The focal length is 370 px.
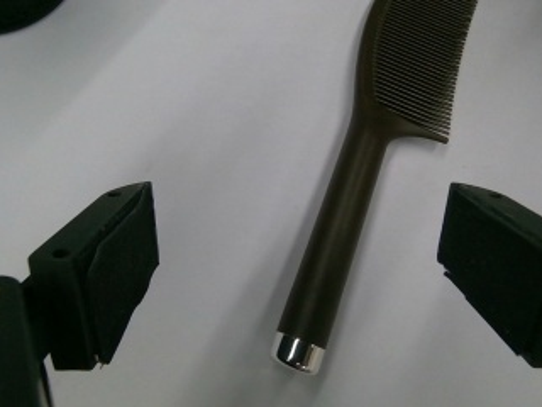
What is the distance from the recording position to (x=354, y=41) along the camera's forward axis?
0.19 metres

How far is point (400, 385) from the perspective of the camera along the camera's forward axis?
0.14 m

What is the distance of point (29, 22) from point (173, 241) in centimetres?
13.7

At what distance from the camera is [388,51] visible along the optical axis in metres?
0.18

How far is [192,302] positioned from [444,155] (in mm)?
133

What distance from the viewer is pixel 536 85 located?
0.608ft

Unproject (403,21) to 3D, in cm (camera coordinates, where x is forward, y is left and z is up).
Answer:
(18.6, -6.8, 9.3)

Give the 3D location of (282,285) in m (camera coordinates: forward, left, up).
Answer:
(0.153, -0.005, -0.034)

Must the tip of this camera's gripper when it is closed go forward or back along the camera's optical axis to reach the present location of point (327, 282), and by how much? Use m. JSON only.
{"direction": "forward", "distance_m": 0.023}

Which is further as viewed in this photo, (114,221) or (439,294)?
(439,294)

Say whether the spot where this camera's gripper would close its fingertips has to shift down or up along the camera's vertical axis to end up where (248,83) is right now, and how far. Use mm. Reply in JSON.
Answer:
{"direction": "up", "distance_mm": 61}

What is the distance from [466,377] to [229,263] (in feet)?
0.35

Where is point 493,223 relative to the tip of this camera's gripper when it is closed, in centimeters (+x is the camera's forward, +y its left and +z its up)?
(-3.2, -3.7, -0.2)

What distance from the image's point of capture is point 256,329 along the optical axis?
148 millimetres

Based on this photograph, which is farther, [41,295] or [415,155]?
[415,155]

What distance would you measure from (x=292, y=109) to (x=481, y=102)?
0.314ft

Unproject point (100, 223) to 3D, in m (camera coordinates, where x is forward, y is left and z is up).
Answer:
(0.077, 0.036, -0.004)

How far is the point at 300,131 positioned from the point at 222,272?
2.92 inches

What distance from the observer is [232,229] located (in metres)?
0.16

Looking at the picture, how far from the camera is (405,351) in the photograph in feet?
0.48

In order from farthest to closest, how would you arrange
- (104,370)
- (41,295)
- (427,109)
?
(427,109) → (104,370) → (41,295)

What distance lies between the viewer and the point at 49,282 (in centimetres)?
6.5

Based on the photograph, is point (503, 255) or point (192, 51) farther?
point (192, 51)

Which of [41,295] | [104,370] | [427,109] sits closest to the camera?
[41,295]

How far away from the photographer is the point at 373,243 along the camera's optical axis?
0.523ft

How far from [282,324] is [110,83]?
0.455 ft

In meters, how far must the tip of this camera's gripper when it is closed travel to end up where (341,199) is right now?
0.04
